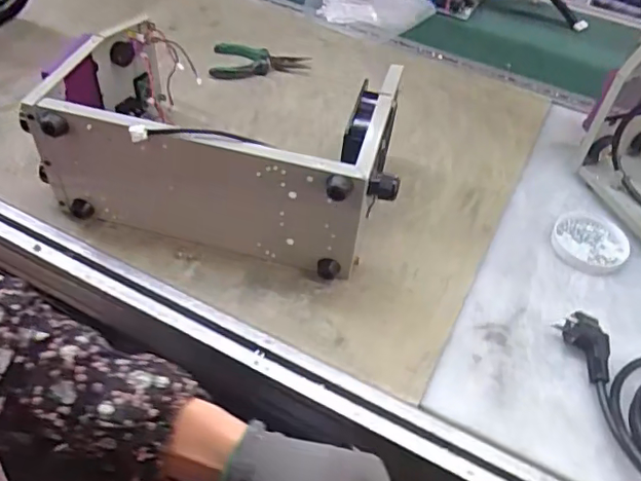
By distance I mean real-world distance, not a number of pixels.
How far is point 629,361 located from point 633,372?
1.4 cm

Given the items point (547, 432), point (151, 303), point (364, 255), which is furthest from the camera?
point (364, 255)

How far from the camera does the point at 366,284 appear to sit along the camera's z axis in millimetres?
636

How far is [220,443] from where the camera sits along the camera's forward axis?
0.359m

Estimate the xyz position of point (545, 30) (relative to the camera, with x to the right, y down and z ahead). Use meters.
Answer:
(0.434, -0.404, 1.099)

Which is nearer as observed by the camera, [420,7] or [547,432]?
[547,432]

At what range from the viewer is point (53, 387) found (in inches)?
15.18

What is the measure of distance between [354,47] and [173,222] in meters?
0.506

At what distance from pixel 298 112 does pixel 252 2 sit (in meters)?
0.336

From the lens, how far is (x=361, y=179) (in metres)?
0.528

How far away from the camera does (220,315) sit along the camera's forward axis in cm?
59.6

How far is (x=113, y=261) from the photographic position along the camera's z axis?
0.630 metres

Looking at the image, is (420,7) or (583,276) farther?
(420,7)

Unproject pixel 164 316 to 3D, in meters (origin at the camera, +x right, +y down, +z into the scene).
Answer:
(-0.159, 0.077, 0.586)

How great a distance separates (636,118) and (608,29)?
0.436 m

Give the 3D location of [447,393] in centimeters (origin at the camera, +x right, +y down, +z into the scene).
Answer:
(12.2, 14.7, 55.2)

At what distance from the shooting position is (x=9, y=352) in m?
0.382

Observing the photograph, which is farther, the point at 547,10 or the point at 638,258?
the point at 547,10

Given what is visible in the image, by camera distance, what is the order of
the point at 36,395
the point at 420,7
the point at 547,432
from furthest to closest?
the point at 420,7 → the point at 547,432 → the point at 36,395

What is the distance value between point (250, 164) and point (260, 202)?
51mm

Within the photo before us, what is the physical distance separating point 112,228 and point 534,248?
0.500 metres

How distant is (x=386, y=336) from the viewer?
23.37 inches

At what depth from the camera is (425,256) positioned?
669mm
